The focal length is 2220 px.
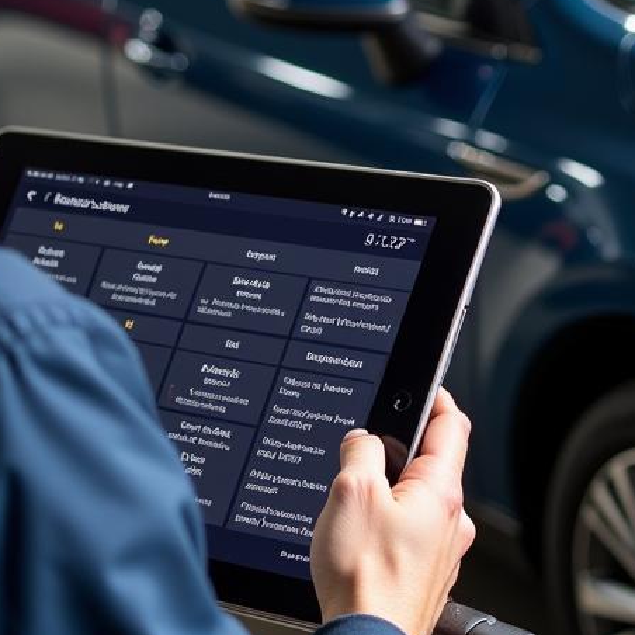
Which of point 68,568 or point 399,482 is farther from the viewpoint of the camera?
point 399,482

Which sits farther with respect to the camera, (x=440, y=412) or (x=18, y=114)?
(x=18, y=114)

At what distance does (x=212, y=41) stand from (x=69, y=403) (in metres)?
2.50

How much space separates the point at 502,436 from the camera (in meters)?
2.91

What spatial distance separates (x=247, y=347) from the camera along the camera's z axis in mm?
1424

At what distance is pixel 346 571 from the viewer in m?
1.21

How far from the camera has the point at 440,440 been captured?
51.0 inches

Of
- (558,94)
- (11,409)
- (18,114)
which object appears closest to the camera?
(11,409)

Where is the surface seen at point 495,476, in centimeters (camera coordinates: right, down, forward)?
(24, 21, 295)

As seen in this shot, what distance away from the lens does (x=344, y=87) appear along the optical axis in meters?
3.09

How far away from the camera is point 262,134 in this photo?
10.6 feet

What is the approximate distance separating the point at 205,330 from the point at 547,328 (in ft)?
4.50

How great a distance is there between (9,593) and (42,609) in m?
0.01

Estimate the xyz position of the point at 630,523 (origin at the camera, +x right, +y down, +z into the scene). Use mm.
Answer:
(385, 254, 2740)

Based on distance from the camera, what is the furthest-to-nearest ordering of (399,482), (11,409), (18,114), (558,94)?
(18,114) → (558,94) → (399,482) → (11,409)

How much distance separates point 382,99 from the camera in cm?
303

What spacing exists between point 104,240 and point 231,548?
0.84ft

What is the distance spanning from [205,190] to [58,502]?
630 mm

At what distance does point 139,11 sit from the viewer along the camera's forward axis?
3.52 meters

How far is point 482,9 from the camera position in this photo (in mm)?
2939

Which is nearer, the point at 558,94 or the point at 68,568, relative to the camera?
the point at 68,568

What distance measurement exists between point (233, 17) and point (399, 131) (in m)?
0.47

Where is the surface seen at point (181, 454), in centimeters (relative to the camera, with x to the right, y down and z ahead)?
(-9, 9, 143)
